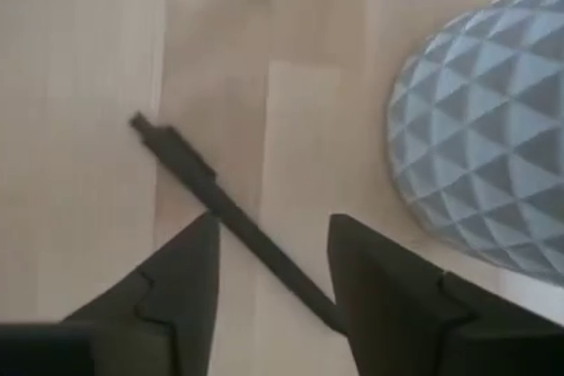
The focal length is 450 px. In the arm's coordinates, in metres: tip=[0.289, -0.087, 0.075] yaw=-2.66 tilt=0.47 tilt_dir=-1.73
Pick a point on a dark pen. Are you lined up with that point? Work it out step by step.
Dark pen: at (232, 219)
Spot straight below the gripper: (190, 215)
Error right in the image ≈ 0.018 m
Error up in the image ≈ -0.002 m
Image right, in the arm's axes = (cos(yaw), sin(yaw)) = (cos(-2.66), sin(-2.66)) = (-0.886, -0.463)
Image up, in the arm's axes = (-sin(yaw), cos(yaw)) = (0.463, -0.886)
Move = error right · image right + error up · image up = 0.018 · (-0.886, -0.463) + (-0.002) · (0.463, -0.886) = (-0.017, -0.007) m
New position = tip + move = (0.289, -0.087) + (-0.017, -0.007) = (0.272, -0.094) m
Distance to move = √((-0.017)² + (-0.007)²) = 0.018 m
Lined up (within 0.02 m)? 0.018 < 0.02, so yes
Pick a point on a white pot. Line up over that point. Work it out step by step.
White pot: at (534, 140)
Spot straight below the gripper: (190, 215)
Error right in the image ≈ 0.099 m
Error up in the image ≈ 0.030 m
Image right, in the arm's axes = (cos(yaw), sin(yaw)) = (cos(-2.66), sin(-2.66)) = (-0.886, -0.463)
Image up, in the arm's axes = (-sin(yaw), cos(yaw)) = (0.463, -0.886)
Move = error right · image right + error up · image up = 0.099 · (-0.886, -0.463) + 0.030 · (0.463, -0.886) = (-0.074, -0.072) m
New position = tip + move = (0.289, -0.087) + (-0.074, -0.072) = (0.215, -0.159) m
Distance to move = √((-0.074)² + (-0.072)²) = 0.103 m
Lined up before the move (within 0.02 m)? 0.103 ≥ 0.02, so no
